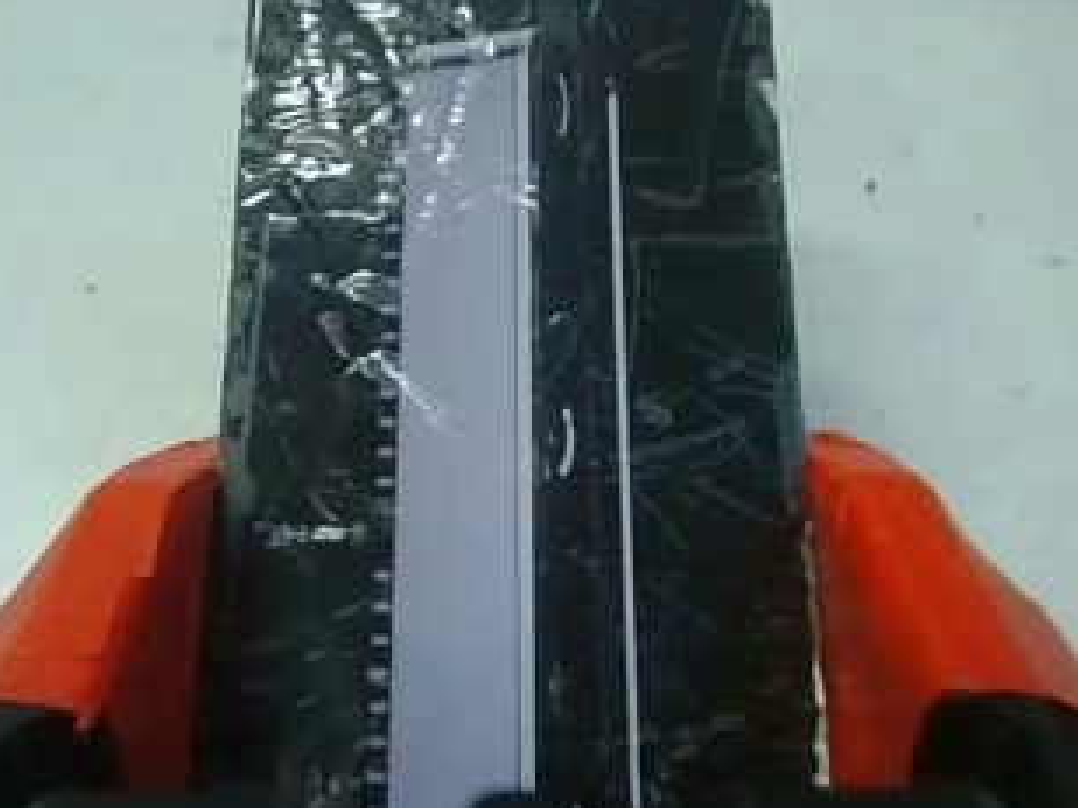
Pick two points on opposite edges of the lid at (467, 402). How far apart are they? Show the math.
True size ≈ 6.4 cm
Endpoints: (224, 407), (798, 397)
Apparent size = √((798 − 224)² + (407 − 397)²) = 574 px
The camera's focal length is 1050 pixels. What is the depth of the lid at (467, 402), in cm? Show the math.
Depth = focal length × true size / apparent size = 1050 × 6.4 / 574 = 11.7 cm
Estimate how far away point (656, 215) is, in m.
0.121
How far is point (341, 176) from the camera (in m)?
0.125
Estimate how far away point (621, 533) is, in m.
0.111
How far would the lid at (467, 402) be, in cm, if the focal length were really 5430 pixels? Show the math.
Depth = focal length × true size / apparent size = 5430 × 6.4 / 574 = 60.5 cm
